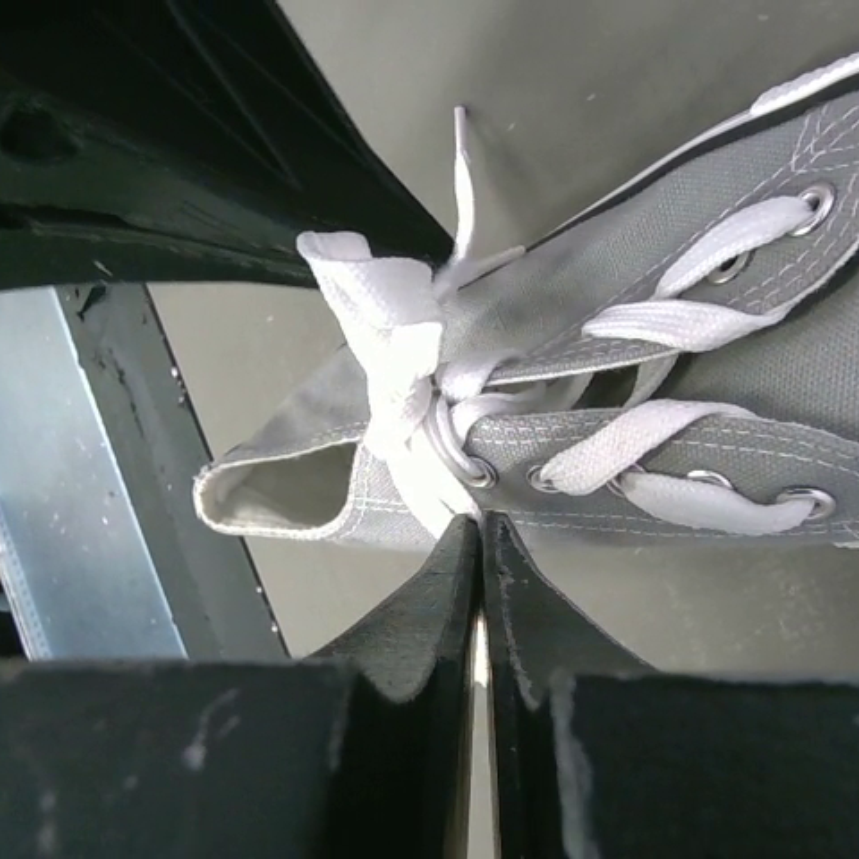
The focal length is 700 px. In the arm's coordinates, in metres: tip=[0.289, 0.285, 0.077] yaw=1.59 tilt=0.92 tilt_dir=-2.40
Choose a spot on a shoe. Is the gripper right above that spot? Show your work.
Shoe: at (795, 339)
Going straight down, the gripper lands at: (632, 468)
Gap right in the picture ≈ 0.056 m
Gap up in the picture ≈ 0.044 m
Picture right, in the arm's axes = (cos(yaw), sin(yaw)) = (cos(1.59), sin(1.59)) = (-0.019, 1.000)
Picture up, in the arm's axes = (-sin(yaw), cos(yaw)) = (-1.000, -0.019)
Move = gap right × picture right + gap up × picture up = 0.056 × (-0.019, 1.000) + 0.044 × (-1.000, -0.019) = (-0.045, 0.055) m
New position = tip + move = (0.289, 0.285) + (-0.045, 0.055) = (0.244, 0.340) m
Length of the move = √((-0.045)² + 0.055²) = 0.071 m
Lined up (within 0.02 m)? 0.071 ≥ 0.02, so no
